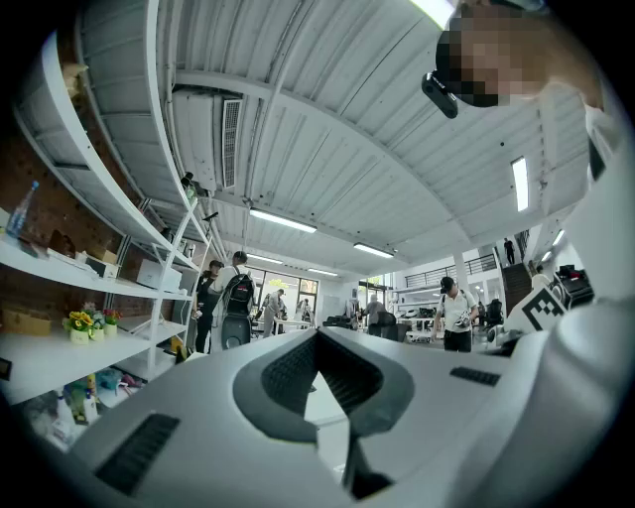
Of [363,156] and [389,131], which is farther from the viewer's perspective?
[363,156]

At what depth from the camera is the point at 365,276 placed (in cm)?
482.9

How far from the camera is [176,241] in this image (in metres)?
1.06

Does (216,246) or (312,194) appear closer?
(312,194)

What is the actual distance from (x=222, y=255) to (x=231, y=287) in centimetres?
365.8

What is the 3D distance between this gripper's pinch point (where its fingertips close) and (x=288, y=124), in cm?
190.2

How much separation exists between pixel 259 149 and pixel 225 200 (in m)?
1.34

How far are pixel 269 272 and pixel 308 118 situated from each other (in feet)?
15.63

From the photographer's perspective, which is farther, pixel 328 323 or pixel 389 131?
pixel 328 323

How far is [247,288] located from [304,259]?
3.19 metres

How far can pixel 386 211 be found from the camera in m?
2.49

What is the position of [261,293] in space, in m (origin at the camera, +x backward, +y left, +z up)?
(-4.955, 1.888, -1.383)

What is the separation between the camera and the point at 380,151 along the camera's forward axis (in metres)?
1.29

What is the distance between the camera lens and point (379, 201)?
228.8 cm

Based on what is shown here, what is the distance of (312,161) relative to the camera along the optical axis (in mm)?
1744

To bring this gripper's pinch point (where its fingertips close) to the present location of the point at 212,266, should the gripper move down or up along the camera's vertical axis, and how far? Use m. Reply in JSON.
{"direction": "down", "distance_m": 0.150}

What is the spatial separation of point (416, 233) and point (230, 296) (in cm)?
363.6

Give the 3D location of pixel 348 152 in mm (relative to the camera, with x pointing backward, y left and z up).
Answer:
(-1568, -398, 1219)

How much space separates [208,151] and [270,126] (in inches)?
28.99

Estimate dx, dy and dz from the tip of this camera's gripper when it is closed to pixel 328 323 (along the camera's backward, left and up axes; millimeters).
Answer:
(-3110, -298, -1558)

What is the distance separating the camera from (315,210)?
2703 millimetres

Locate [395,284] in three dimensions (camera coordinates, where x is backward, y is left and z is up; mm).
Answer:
(-4862, -2825, -1085)

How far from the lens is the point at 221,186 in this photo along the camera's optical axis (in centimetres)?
217.3

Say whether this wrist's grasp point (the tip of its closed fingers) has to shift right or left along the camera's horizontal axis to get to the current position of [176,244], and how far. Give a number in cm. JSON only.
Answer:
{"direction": "left", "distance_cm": 127.2}

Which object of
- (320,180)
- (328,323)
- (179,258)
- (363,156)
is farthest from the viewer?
(328,323)

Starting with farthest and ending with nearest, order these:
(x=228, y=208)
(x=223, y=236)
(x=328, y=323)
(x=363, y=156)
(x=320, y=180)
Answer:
(x=223, y=236)
(x=328, y=323)
(x=228, y=208)
(x=320, y=180)
(x=363, y=156)

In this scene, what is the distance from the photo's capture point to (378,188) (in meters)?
2.03
